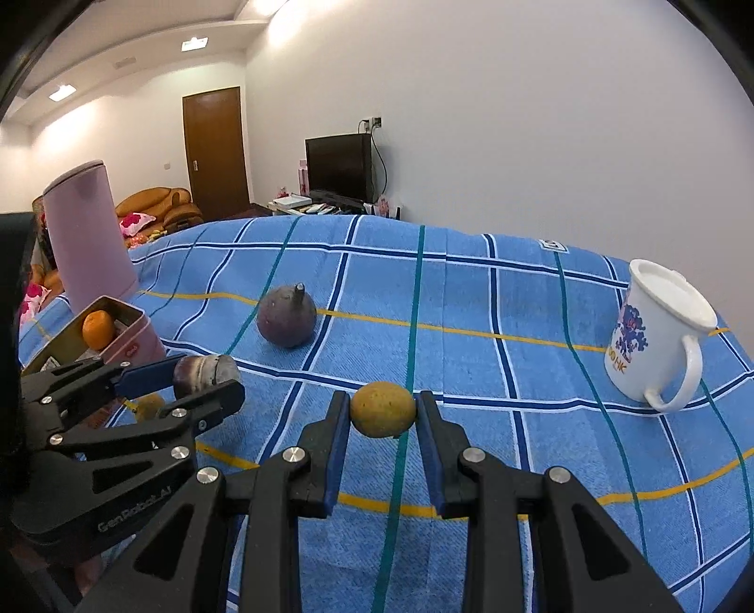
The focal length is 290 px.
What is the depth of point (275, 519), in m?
0.053
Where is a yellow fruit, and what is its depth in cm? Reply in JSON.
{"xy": [383, 408], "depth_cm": 10.8}
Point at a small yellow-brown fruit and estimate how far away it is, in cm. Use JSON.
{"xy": [150, 407], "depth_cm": 15.1}
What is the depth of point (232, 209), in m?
3.710
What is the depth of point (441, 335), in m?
0.242
